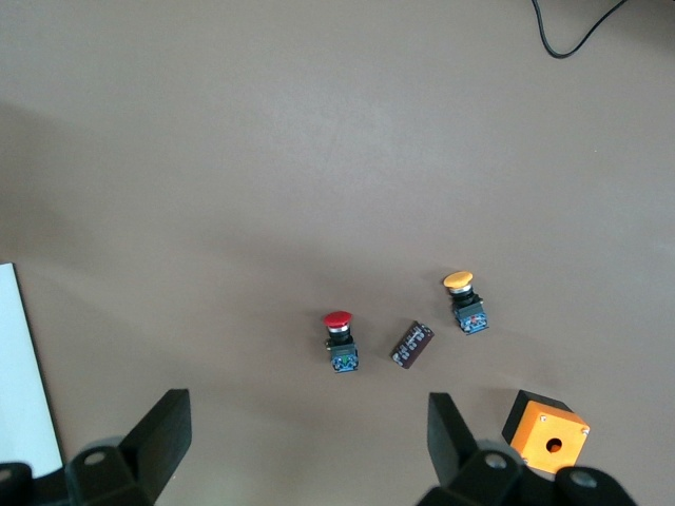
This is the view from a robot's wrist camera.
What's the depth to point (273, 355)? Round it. It's about 58 centimeters away.
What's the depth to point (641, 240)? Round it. It's about 55 centimeters away.
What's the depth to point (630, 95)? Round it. It's about 52 centimeters away.
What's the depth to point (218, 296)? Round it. It's about 57 centimeters away.
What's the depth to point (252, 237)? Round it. It's about 56 centimeters away.
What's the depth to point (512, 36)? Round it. It's about 51 centimeters away.
